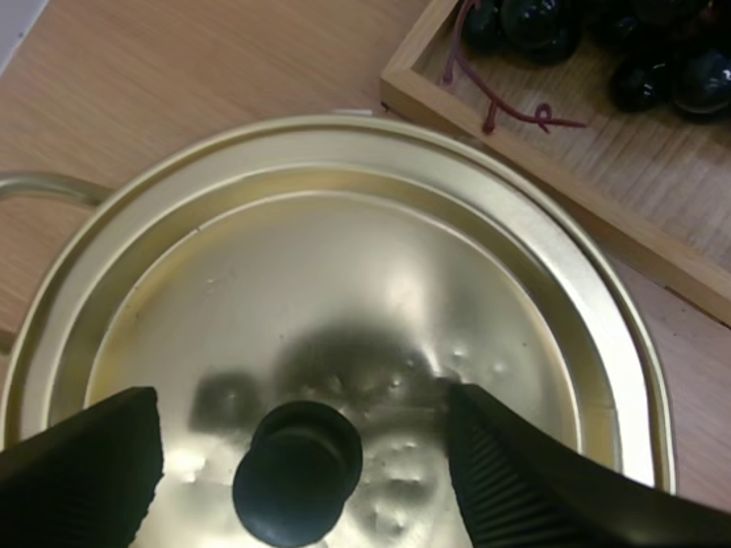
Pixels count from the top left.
[INFO] straight-line distance pixel <322, 473> to pixel <132, 86> (inches): 7
[INFO] the lid near <323, 281> z distance from camera (inches): 5
[INFO] pixel <722, 250> depth estimate (inches): 7
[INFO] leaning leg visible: 0.
[INFO] the knob camera distance (inches): 4
